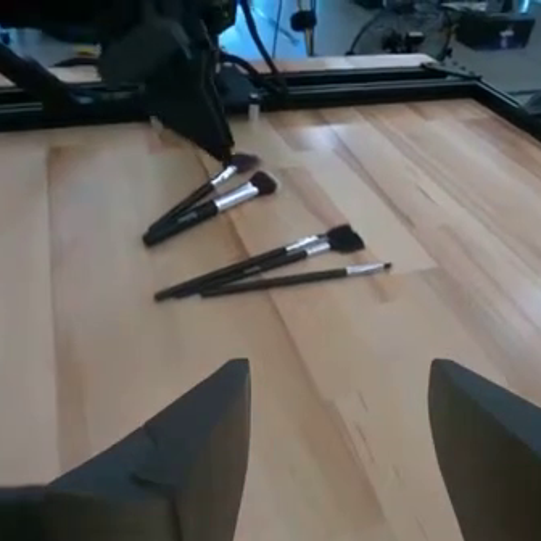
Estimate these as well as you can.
Q: How far must I push the gripper forward so the fingertips line up with the brushes seen at [269, 255] in centimetres? A rough figure will do.
A: Along the gripper's pointing direction, the brushes seen at [269, 255] lies ahead of the fingertips by 28 centimeters.
Q: Am I to the right of the brushes seen at [269, 255], meaning I should slide left? Write 1 for yes and 0 for no.
A: 1
